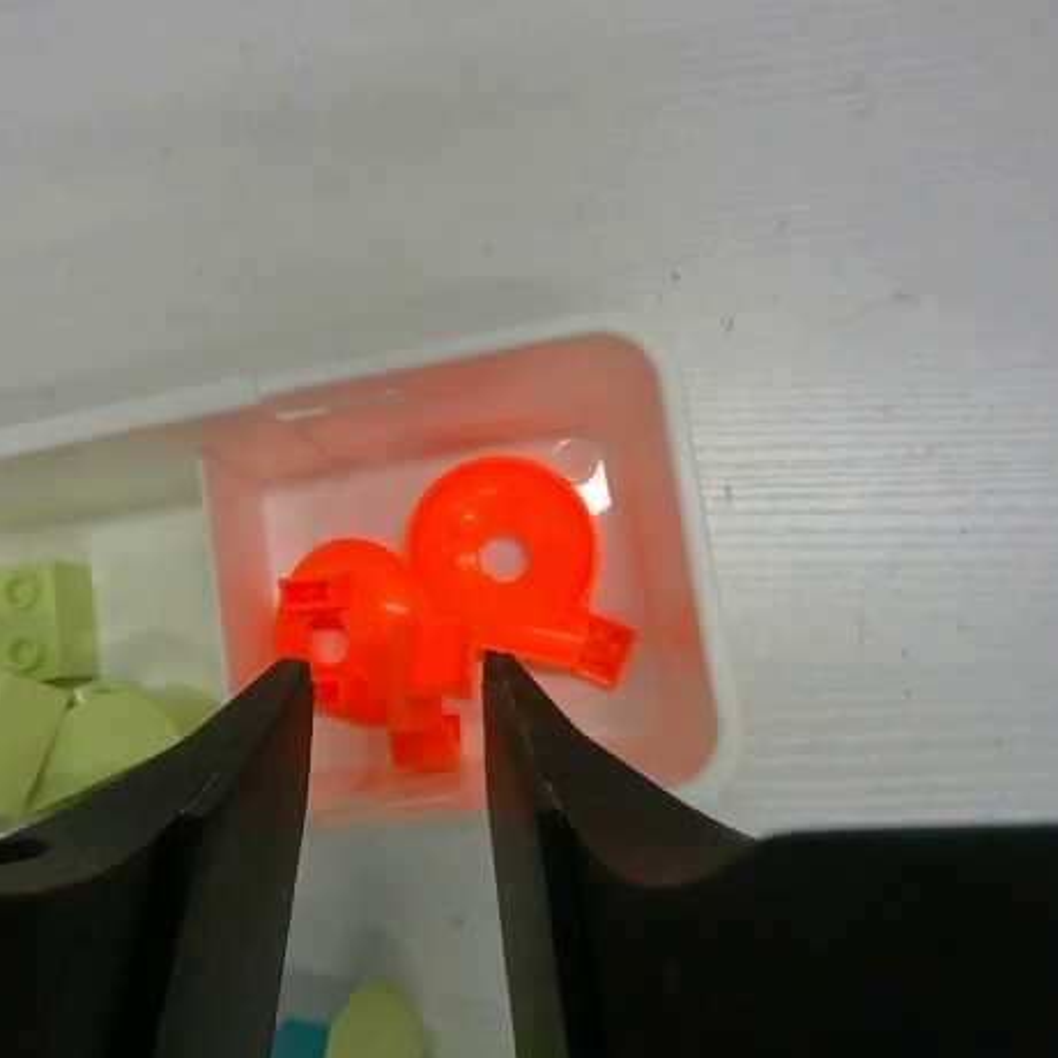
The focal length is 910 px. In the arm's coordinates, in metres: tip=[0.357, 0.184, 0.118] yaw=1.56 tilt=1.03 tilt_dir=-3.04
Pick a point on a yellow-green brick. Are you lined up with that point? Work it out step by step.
Yellow-green brick: pixel (21, 619)
Where the gripper would land, going straight down: (467, 681)
Gap right in the image ≈ -0.116 m
Gap up in the image ≈ 0.018 m
Image right, in the arm's axes = (cos(yaw), sin(yaw)) = (cos(1.56), sin(1.56)) = (0.011, 1.000)
Image up, in the arm's axes = (-sin(yaw), cos(yaw)) = (-1.000, 0.011)
Move = gap right × image right + gap up × image up = -0.116 × (0.011, 1.000) + 0.018 × (-1.000, 0.011) = (-0.019, -0.116) m
Goal = tip + move = (0.357, 0.184) + (-0.019, -0.116) = (0.338, 0.068) m
Distance to move = √((-0.019)² + (-0.116)²) = 0.118 m
Lined up (within 0.02 m)? 0.118 ≥ 0.02, so no
